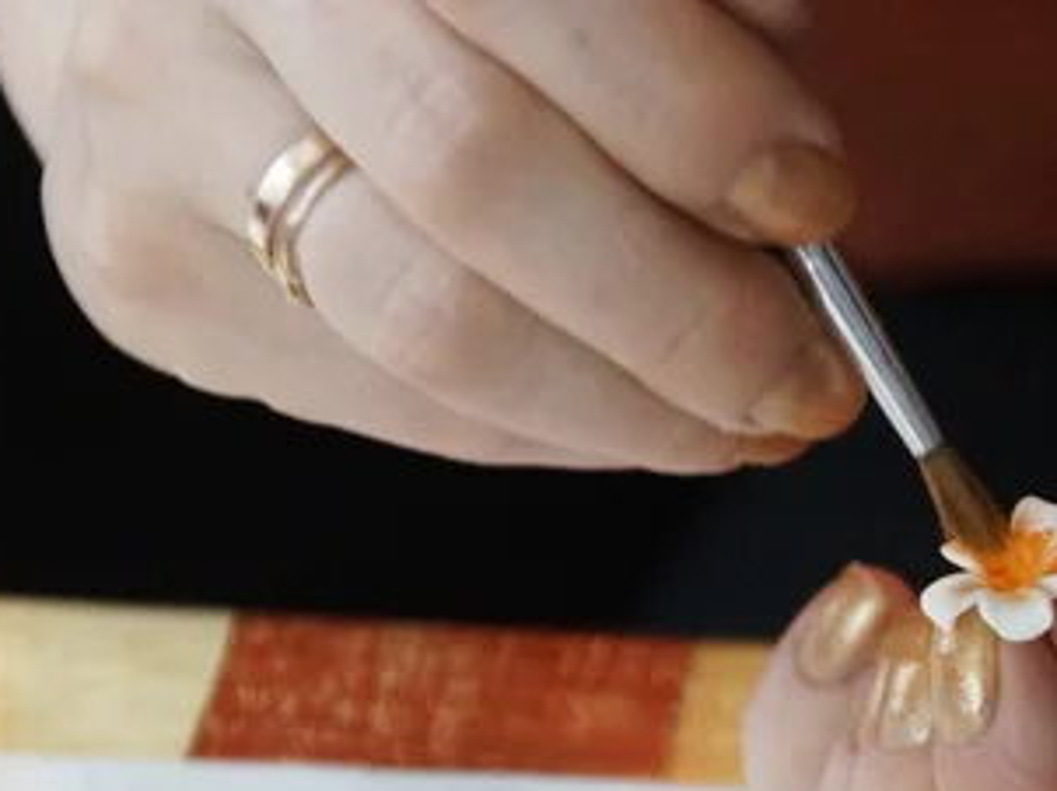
Question: Along its longest axis, how long is the gold ring at pixel [292, 208]?
Answer: 1.8 centimetres

Question: will need to grip the paintbrush, how wide is it
Answer: 0.5 centimetres

